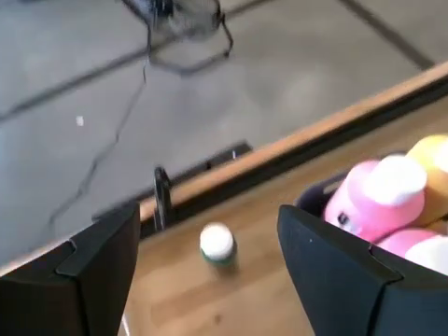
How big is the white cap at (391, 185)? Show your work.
Actual size ~ 3.4 cm
Endpoints: (376, 201), (415, 161)
Apparent size = sqrt((415 - 376)**2 + (201 - 161)**2) = 56 px
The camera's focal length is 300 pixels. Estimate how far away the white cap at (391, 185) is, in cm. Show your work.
Distance = focal length * actual size / apparent size = 300 * 3.4 / 56 = 18.2 cm
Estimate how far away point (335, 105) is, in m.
1.40
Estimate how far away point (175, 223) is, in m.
0.35
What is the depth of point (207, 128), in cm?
146.7
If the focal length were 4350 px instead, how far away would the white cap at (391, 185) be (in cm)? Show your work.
Distance = focal length * actual size / apparent size = 4350 * 3.4 / 56 = 264.1 cm
